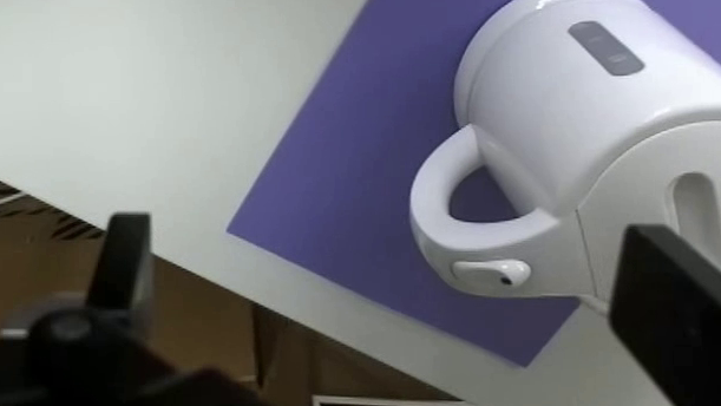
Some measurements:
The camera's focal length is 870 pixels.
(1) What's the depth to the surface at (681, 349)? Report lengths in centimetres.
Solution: 14.9
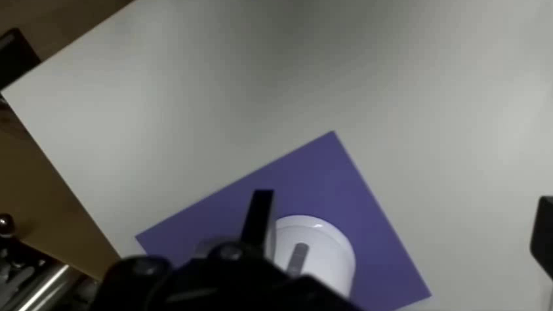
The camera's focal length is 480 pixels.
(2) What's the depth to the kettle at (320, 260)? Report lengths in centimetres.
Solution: 54.3
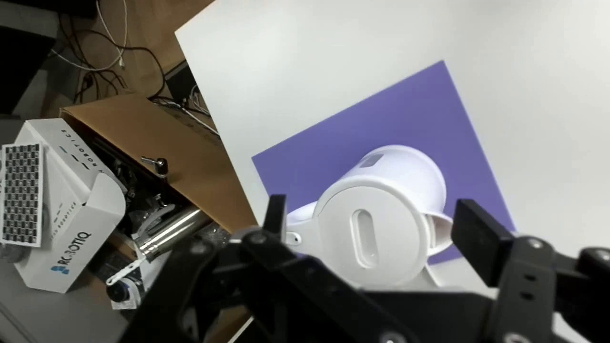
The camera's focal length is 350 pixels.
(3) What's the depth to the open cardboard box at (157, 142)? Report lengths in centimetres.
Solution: 112.1
